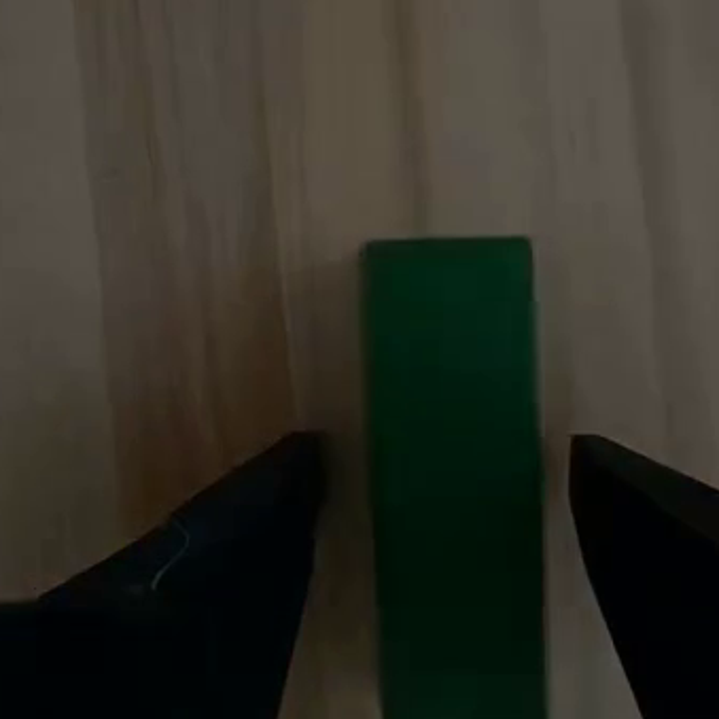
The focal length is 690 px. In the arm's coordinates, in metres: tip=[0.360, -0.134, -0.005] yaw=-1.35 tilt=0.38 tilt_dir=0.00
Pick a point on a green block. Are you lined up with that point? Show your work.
Green block: pixel (448, 471)
Spot straight below the gripper: (447, 463)
Offset right in the image ≈ -0.003 m
Offset up in the image ≈ 0.002 m
Image right, in the arm's axes = (cos(yaw), sin(yaw)) = (cos(-1.35), sin(-1.35)) = (0.219, -0.976)
Image up, in the arm's axes = (-sin(yaw), cos(yaw)) = (0.976, 0.219)
Move = offset right × image right + offset up × image up = -0.003 × (0.219, -0.976) + 0.002 × (0.976, 0.219) = (0.001, 0.003) m
New position = tip + move = (0.360, -0.134) + (0.001, 0.003) = (0.361, -0.131) m
Distance to move = √(0.001² + 0.003²) = 0.003 m
Lined up (within 0.02 m)? 0.003 < 0.02, so yes
